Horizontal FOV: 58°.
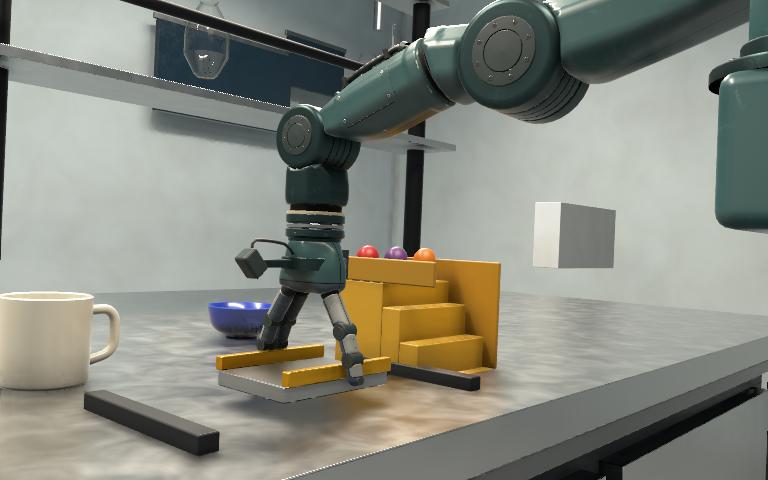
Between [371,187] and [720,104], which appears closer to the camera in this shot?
[720,104]

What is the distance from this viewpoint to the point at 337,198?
2.254ft

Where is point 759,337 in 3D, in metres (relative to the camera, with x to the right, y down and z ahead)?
(0.756, 0.196, 1.405)

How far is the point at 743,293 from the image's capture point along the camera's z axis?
3781mm

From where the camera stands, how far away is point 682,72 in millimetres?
4029

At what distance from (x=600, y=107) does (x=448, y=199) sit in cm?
127.4

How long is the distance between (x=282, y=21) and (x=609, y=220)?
2.472 meters

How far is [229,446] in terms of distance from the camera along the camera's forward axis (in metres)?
0.534

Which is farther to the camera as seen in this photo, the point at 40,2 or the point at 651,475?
the point at 40,2

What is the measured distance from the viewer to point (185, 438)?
51.8 cm

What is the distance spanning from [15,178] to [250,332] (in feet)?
9.267

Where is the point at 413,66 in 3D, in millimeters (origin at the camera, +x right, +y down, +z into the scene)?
(26, -150, 605)

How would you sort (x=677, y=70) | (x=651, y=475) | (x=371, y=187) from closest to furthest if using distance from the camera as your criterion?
(x=651, y=475) < (x=677, y=70) < (x=371, y=187)

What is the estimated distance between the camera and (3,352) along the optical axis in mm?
680

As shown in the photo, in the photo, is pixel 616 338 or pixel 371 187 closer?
pixel 616 338

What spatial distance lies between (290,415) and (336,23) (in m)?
4.631

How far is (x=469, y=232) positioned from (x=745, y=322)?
10.797 ft

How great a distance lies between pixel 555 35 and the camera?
20.58 inches

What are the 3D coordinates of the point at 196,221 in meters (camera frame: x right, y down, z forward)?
(-1.110, -0.110, 4.133)

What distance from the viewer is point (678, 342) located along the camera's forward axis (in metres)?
1.271

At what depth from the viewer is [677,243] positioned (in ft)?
13.187

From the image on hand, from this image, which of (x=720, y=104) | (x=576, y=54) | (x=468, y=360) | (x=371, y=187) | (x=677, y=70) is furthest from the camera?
(x=371, y=187)

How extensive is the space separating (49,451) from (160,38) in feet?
12.037
